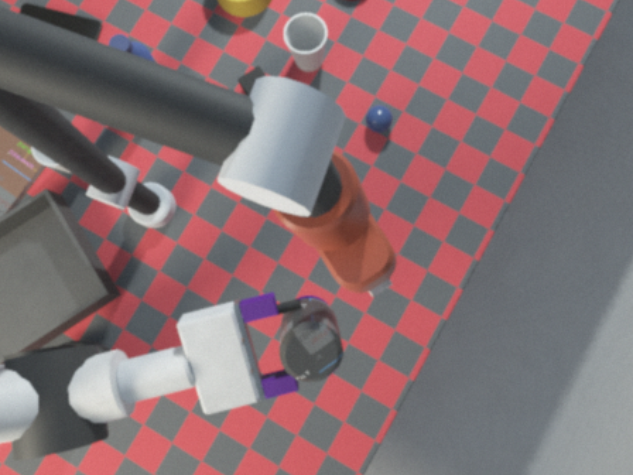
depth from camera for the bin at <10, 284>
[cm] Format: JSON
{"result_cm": 92.5}
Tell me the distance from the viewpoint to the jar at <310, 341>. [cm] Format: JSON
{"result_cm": 54.0}
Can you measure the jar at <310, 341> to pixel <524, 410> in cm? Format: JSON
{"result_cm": 113.3}
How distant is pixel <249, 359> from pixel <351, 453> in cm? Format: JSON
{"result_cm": 35.6}
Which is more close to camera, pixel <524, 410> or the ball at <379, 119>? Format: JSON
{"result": "ball at <379, 119>"}
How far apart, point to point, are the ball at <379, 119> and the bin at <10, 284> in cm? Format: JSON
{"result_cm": 64.3}
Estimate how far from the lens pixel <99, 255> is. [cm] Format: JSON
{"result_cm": 92.7}
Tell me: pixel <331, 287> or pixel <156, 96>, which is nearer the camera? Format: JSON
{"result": "pixel <156, 96>"}
